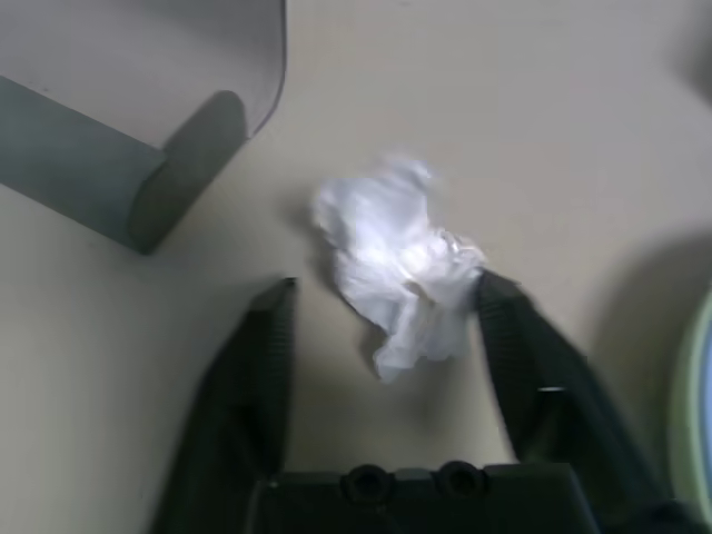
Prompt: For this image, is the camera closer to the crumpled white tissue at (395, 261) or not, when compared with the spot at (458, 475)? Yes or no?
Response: No

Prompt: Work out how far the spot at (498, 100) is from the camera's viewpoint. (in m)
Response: 0.182

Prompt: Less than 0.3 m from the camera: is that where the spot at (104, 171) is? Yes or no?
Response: Yes

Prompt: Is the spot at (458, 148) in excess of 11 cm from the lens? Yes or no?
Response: Yes

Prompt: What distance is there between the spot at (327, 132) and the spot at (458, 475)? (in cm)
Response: 12.2

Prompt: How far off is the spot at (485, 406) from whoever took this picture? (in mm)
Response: 121

